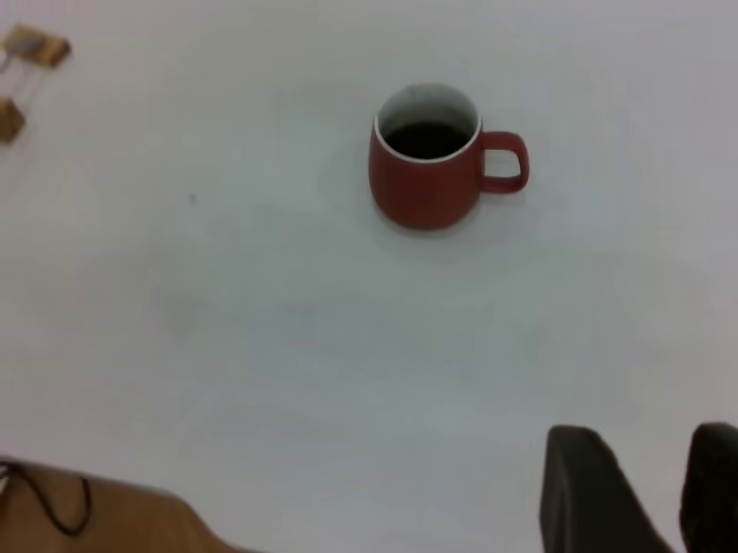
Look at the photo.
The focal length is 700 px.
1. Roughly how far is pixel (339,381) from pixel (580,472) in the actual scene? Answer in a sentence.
Pixel (339,381) and pixel (580,472) are 423 millimetres apart.
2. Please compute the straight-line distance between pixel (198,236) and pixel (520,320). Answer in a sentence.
Pixel (520,320) lies at a distance from pixel (198,236) of about 273 millimetres.
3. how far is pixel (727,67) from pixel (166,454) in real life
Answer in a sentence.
Pixel (166,454) and pixel (727,67) sit about 605 millimetres from each other.
